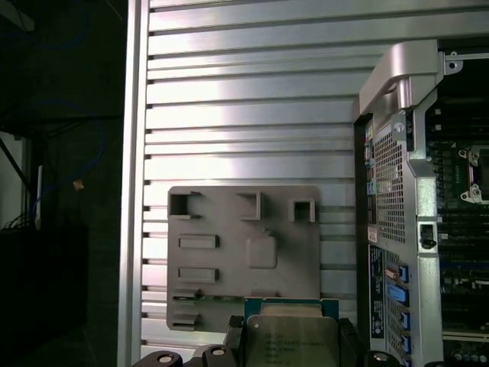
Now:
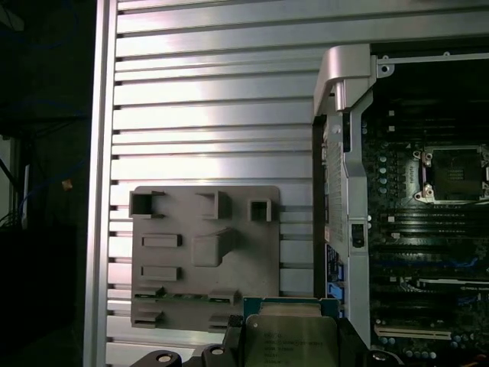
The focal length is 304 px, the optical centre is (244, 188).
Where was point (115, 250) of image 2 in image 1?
[149, 251]
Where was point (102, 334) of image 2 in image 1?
[136, 337]
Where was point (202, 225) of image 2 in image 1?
[240, 226]
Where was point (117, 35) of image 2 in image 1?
[149, 33]
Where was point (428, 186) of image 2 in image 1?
[475, 185]
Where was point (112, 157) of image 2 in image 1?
[145, 156]
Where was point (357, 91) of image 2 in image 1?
[424, 88]
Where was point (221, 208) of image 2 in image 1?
[262, 208]
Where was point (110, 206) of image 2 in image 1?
[143, 206]
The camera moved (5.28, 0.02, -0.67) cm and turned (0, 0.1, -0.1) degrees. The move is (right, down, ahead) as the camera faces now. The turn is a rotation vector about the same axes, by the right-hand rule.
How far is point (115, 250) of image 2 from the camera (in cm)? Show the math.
In image 1: (149, 251)
Lens distortion: small
Corrected for the turn = (149, 251) rotated by (0, -0.1, 0.1) degrees = (148, 251)
Disparity in x = 148 - 115 = 33 px
Pixels from centre = 148 - 244 = -96 px
Depth = (focal length × move right - pixels from centre × move ahead) / disparity = (304 × 5.28 - (-96) × (-0.67)) / 33 = (1605.12 - 64.32) / 33 = 1540.8 / 33 = 46.7 cm
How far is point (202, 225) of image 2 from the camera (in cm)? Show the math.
In image 1: (240, 226)
Lens distortion: small
Corrected for the turn = (240, 226) rotated by (0, -0.1, 0.1) degrees = (239, 226)
Disparity in x = 239 - 202 = 37 px
Pixels from centre = 239 - 244 = -5 px
Depth = (focal length × move right - pixels from centre × move ahead) / disparity = (304 × 5.28 - (-5) × (-0.67)) / 37 = (1605.12 - 3.35) / 37 = 1601.77 / 37 = 43.3 cm
